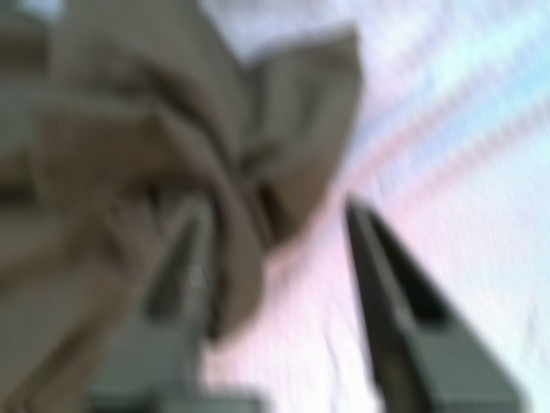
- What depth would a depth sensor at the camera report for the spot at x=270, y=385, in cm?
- approximately 23.8 centimeters
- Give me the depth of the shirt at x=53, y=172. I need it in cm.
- approximately 13.0 centimeters
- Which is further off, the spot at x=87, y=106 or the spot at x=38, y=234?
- the spot at x=38, y=234
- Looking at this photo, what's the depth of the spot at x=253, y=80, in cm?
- approximately 15.4 centimeters
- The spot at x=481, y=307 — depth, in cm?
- approximately 22.4 centimeters
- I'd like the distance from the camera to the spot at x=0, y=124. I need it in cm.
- approximately 13.6 centimeters
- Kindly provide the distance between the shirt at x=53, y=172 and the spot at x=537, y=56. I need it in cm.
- approximately 22.5 centimeters
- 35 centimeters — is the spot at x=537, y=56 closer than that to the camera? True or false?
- true
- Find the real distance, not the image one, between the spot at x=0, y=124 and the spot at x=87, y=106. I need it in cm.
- approximately 5.1 centimeters
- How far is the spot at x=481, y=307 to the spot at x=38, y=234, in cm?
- approximately 23.9 centimeters
